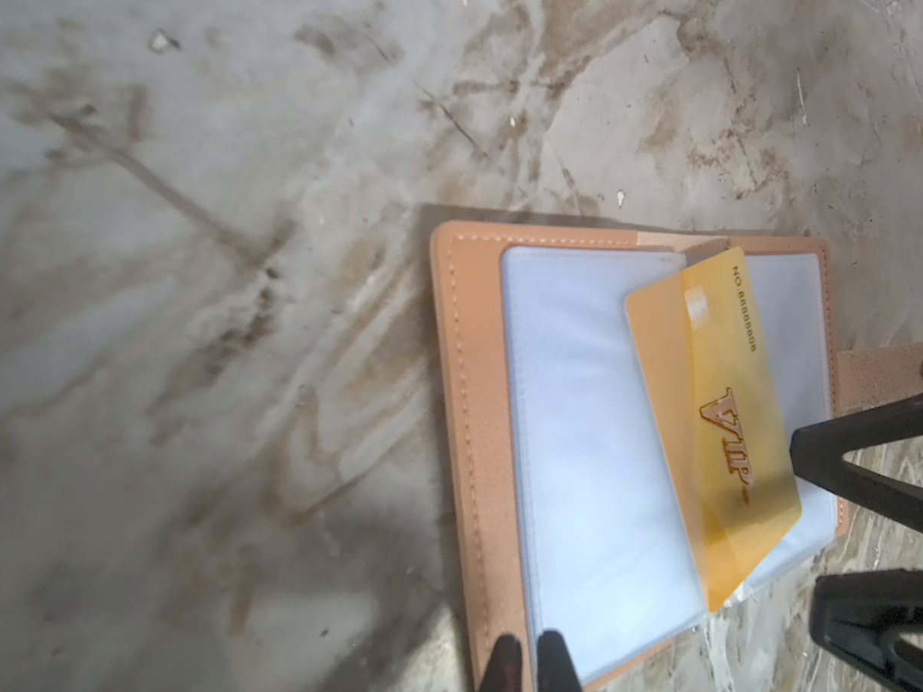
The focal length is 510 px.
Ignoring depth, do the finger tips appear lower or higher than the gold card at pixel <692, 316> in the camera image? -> The finger tips are lower in the camera image.
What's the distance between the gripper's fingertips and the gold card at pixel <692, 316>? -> That's about 9.0 centimetres.
